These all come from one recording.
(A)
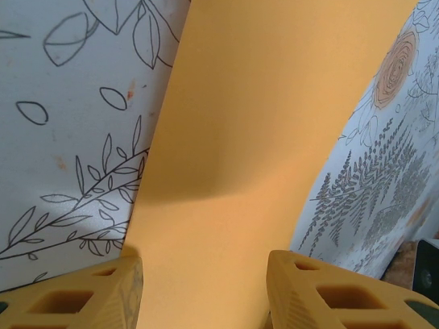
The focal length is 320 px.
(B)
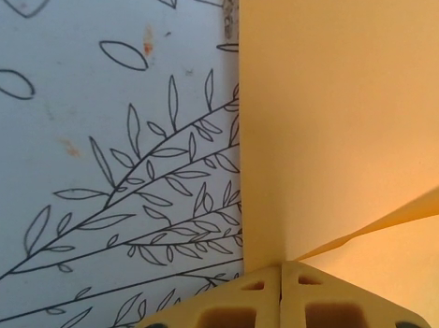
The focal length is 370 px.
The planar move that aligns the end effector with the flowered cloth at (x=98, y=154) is 0.030 m to the left and 0.044 m up.
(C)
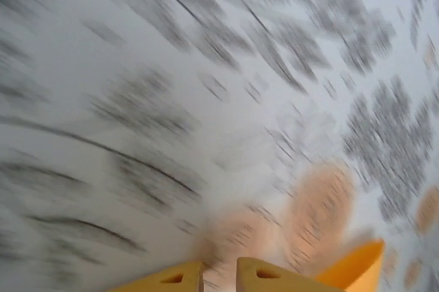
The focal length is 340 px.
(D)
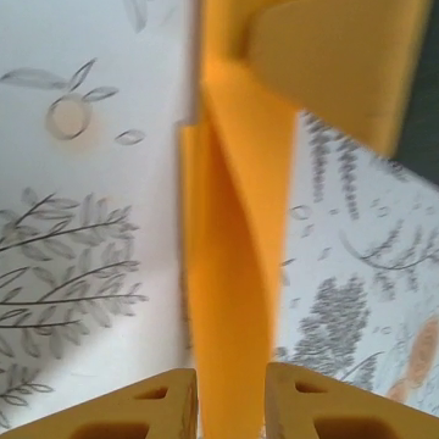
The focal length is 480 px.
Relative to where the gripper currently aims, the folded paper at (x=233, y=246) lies 0.001 m to the right and 0.008 m up.
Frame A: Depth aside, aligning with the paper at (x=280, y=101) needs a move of 0.025 m to the right and 0.042 m up.
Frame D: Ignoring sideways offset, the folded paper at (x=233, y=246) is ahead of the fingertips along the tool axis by 0.041 m.
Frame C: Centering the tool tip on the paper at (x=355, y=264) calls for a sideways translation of 0.057 m to the right.
